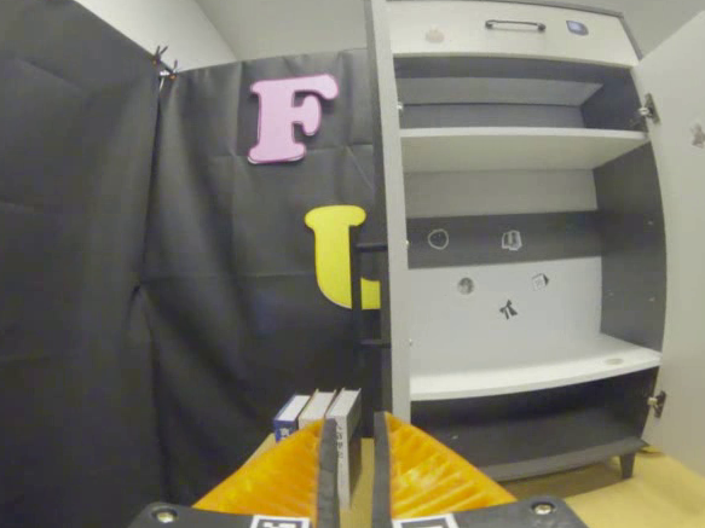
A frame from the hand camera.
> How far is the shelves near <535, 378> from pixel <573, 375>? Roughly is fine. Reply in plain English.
About 69 mm, straight-line.
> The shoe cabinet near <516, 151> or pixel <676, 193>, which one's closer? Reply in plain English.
It looks like pixel <676, 193> is nearer.
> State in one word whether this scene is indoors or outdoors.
Indoors
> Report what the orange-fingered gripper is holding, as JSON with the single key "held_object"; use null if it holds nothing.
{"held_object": null}
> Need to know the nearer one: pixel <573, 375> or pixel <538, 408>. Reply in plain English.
Pixel <573, 375> is closest.
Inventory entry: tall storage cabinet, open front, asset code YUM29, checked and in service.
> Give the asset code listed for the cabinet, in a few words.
Asset code YUM29
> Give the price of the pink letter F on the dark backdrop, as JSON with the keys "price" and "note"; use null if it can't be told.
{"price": null, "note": "The price can't be told from the photo."}
